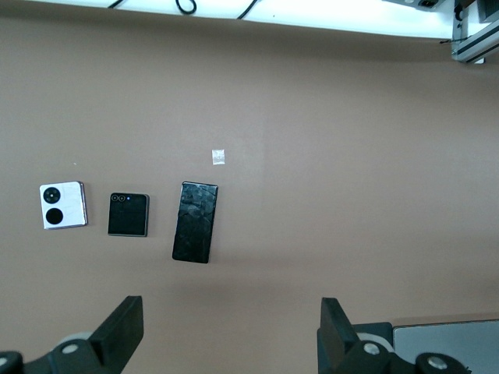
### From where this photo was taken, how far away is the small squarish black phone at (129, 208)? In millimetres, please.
584 mm.

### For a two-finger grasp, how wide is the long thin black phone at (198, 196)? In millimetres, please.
68 mm.

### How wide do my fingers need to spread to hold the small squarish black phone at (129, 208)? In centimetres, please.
7.3 cm.

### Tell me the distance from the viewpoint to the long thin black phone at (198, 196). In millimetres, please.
601 mm.

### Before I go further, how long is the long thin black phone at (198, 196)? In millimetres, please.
157 mm.

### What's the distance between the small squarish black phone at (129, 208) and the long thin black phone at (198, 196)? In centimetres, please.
13.5 cm.

